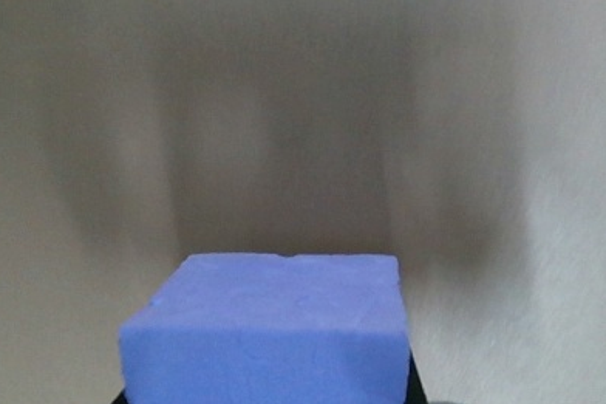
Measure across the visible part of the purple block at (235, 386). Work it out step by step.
Physical size ≈ 5.5 cm
Edge pixels: (125, 386), (405, 386)
Apparent size = 405 − 125 = 280 px
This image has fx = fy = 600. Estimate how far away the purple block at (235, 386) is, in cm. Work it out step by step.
Distance = focal length × physical size / apparent size = 600 × 5.5 / 280 = 11.8 cm
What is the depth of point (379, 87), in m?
0.17
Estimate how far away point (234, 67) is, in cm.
18.0
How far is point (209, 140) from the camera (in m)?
0.18
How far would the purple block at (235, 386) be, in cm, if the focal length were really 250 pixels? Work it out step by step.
Distance = focal length × physical size / apparent size = 250 × 5.5 / 280 = 4.9 cm
